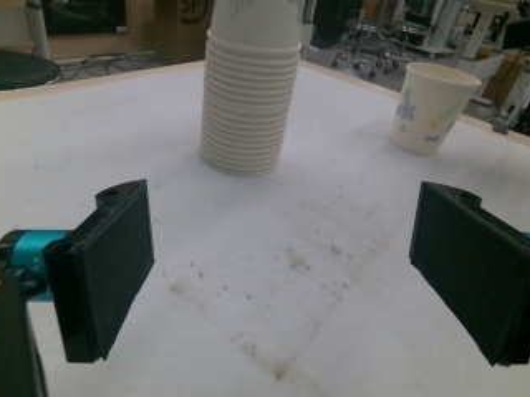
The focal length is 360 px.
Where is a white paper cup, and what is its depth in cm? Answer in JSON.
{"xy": [439, 88], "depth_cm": 34.0}
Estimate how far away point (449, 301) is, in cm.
8.9
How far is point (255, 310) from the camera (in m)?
0.192
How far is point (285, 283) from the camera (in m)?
0.211
